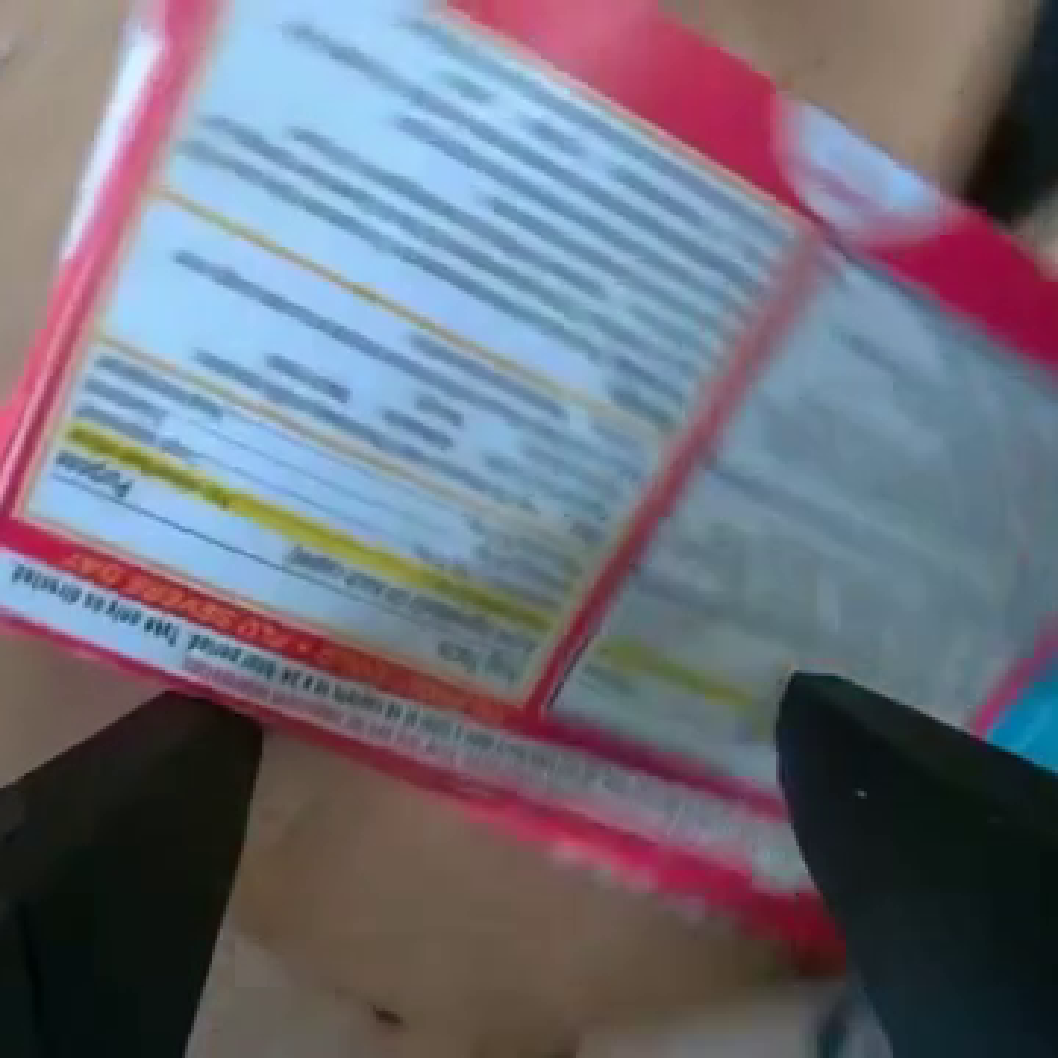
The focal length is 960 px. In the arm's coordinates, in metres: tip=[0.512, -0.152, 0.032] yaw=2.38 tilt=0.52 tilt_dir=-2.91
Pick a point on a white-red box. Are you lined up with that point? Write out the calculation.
White-red box: pixel (601, 442)
Spot straight below the gripper: (519, 703)
Gap right in the picture: about -0.001 m
Gap up in the picture: about 0.027 m
Picture right, in the arm's axes = (cos(yaw), sin(yaw)) = (cos(2.38), sin(2.38)) = (-0.724, 0.690)
Picture up, in the arm's axes = (-sin(yaw), cos(yaw)) = (-0.690, -0.724)
Move = gap right * picture right + gap up * picture up = -0.001 * (-0.724, 0.690) + 0.027 * (-0.690, -0.724) = (-0.018, -0.020) m
New position = tip + move = (0.512, -0.152) + (-0.018, -0.020) = (0.494, -0.172) m
Length of the move = sqrt((-0.018)^2 + (-0.020)^2) = 0.027 m
Lined up (within 0.02 m)? 0.027 >= 0.02, so no
